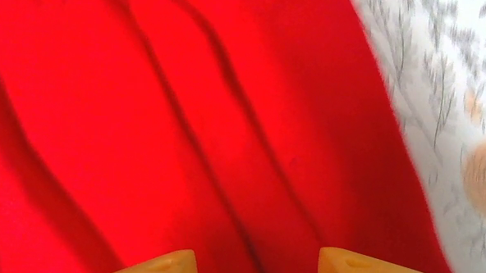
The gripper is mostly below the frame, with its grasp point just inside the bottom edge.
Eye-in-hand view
Left or right of the claw is the red cloth at (x=189, y=98)?
=> Looks like left.
Up or down, going by the wrist camera, to point the end effector at the red cloth at (x=189, y=98)?
=> Head up to aim at the red cloth at (x=189, y=98).
Would the red cloth at (x=189, y=98) remain out ahead of the end effector after it moves 170 millimeters forward? Write 1 for yes and 0 for no.
=> 0
